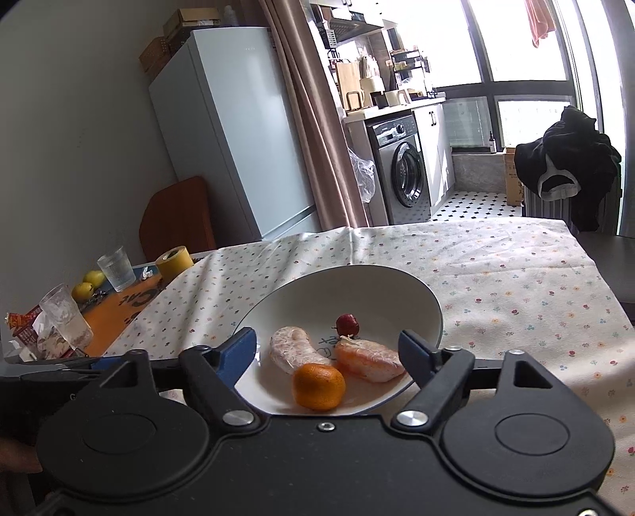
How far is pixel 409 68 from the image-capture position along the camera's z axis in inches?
86.64

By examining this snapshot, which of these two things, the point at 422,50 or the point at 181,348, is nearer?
the point at 181,348

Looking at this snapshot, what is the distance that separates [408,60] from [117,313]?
2.84 m

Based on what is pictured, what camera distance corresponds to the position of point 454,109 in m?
2.30

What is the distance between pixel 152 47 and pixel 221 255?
44.35 inches

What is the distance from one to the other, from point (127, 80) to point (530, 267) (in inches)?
64.56

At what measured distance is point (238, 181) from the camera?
1.01m

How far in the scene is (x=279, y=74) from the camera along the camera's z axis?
3.460 feet

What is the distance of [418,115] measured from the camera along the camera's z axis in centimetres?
190.4

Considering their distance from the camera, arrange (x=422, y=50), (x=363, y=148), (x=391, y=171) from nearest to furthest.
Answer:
(x=363, y=148) < (x=391, y=171) < (x=422, y=50)

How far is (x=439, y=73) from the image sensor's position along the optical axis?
86.00 inches

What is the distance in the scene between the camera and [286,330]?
0.989 ft

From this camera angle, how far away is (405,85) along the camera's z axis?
2.34m

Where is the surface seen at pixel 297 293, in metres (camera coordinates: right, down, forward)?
(-0.033, 0.037, 0.345)

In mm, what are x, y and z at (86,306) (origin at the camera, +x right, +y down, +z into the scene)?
(-655, 123, 608)

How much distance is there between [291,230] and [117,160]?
0.89 meters

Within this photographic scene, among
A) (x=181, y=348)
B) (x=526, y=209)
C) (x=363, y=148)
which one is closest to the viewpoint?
(x=181, y=348)

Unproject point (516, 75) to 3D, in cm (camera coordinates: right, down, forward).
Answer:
(159.0, -155.8, 171.4)

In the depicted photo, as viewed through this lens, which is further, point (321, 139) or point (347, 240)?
point (321, 139)

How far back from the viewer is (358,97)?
1.58 m

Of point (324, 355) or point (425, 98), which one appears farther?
point (425, 98)

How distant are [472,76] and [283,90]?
197.4cm

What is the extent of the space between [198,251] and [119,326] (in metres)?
0.66
